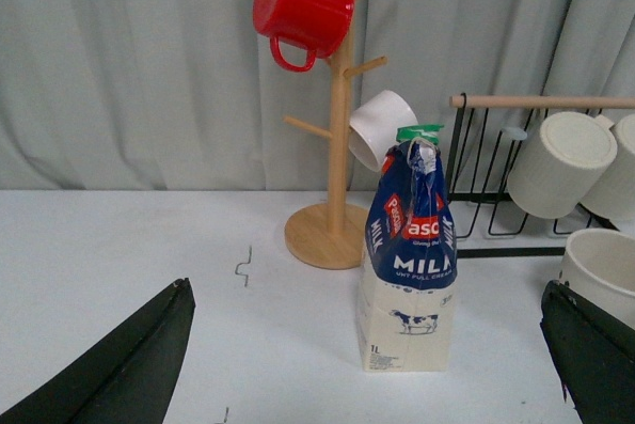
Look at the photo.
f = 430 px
(1) How close are the fingertips to the milk near x=409, y=263, distance-wise? No need to be exact. Write numbers in words.
Solution: Twenty centimetres
